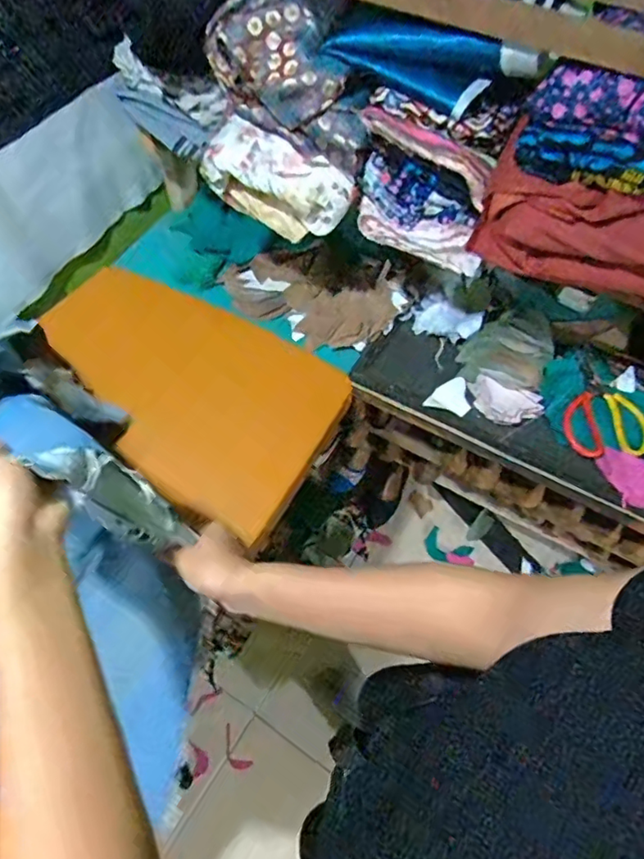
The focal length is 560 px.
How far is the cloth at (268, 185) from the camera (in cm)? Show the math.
Edges: (209, 142), (342, 219)
Physical span ≈ 20.6 cm
Apparent span = sqrt((342 - 209)^2 + (219 - 142)^2) = 154 px
Depth = focal length * physical span / apparent span = 560 * 20.6 / 154 = 74.9 cm
